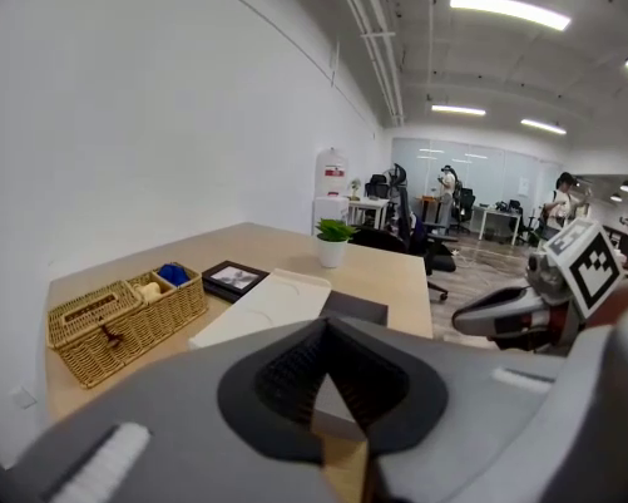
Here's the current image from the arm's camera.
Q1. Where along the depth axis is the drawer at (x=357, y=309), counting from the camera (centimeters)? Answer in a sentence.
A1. In this image, the depth of the drawer at (x=357, y=309) is roughly 39 cm.

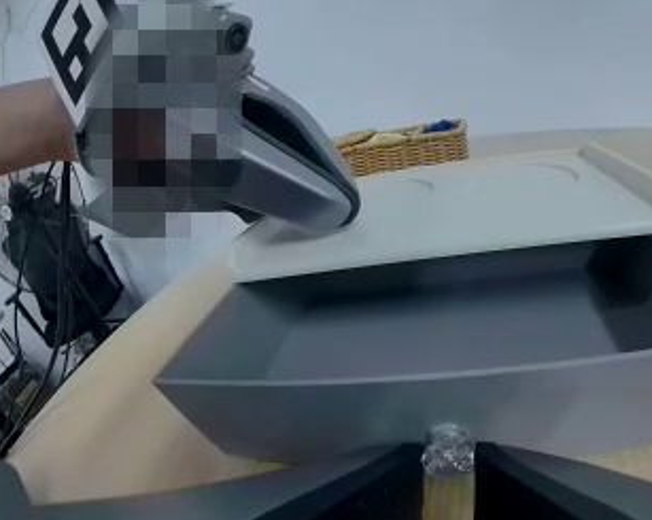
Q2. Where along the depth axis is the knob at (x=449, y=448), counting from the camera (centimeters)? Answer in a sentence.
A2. In this image, the depth of the knob at (x=449, y=448) is roughly 9 cm.

